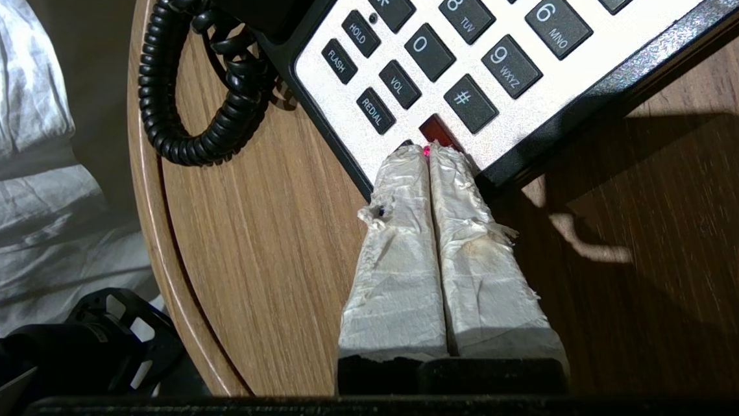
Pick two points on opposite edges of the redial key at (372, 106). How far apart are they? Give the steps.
True size ≈ 1.5 cm
Endpoints: (362, 93), (388, 128)
Size in pixels = √((388 − 362)² + (128 − 93)²) = 44 px
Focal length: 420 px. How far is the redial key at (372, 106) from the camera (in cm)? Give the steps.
Distance from the camera = focal length × true size ÷ size in pixels = 420 × 1.5 ÷ 44 = 14.3 cm
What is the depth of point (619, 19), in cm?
9.9
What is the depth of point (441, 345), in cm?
7.2
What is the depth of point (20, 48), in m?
0.331
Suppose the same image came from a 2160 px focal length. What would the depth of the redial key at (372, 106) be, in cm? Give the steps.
Distance from the camera = focal length × true size ÷ size in pixels = 2160 × 1.5 ÷ 44 = 73.6 cm
